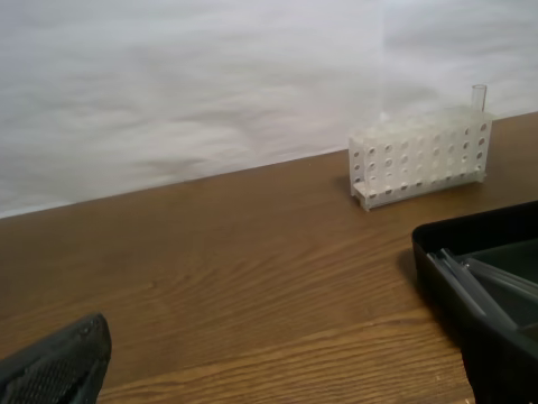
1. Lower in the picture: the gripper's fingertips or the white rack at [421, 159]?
the gripper's fingertips
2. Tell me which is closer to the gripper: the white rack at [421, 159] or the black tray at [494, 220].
the black tray
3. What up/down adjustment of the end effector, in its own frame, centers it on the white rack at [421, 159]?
down by 8.6 cm
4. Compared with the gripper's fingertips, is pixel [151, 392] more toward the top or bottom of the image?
bottom
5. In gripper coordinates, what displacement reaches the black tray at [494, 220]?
right by 19.6 cm; down by 10.4 cm; forward by 26.0 cm
